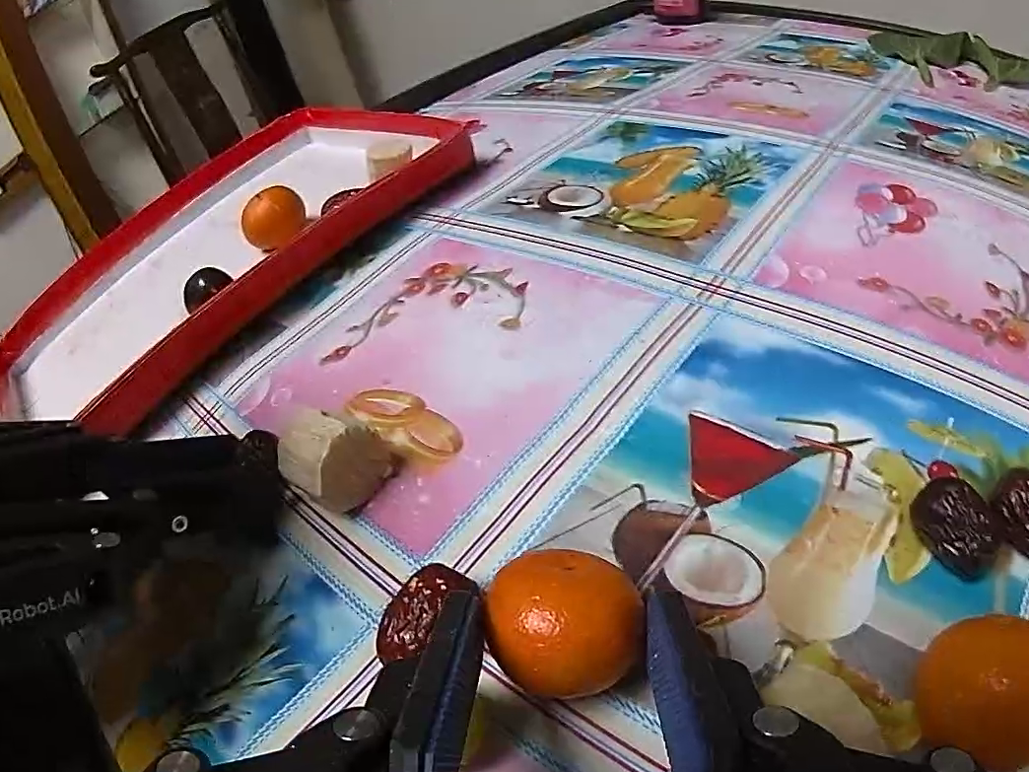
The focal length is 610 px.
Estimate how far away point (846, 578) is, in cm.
13.6
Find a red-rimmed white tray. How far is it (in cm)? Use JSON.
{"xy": [102, 347], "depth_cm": 27.9}
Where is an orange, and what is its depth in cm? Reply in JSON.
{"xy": [563, 609], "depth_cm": 11.5}
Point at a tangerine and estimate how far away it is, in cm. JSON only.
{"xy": [273, 218], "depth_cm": 28.1}
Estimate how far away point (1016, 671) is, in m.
0.08
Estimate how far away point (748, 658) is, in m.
0.13
